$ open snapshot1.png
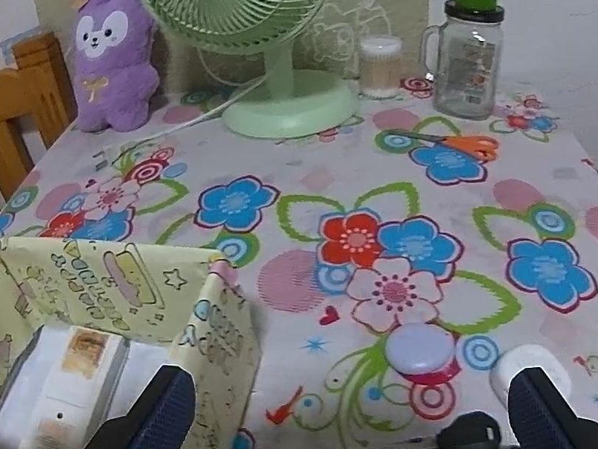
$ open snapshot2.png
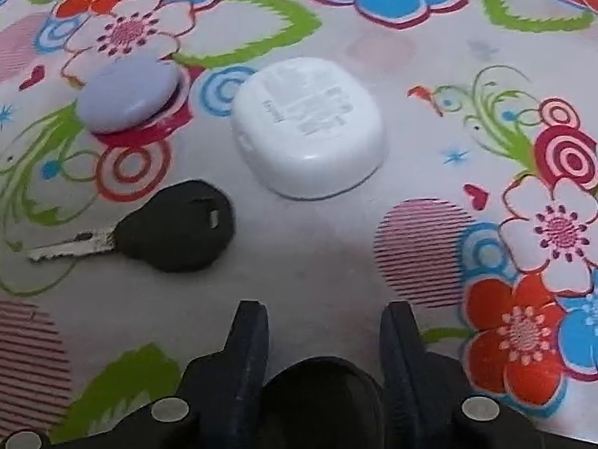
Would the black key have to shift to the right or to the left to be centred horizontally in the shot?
right
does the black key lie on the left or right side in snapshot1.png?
right
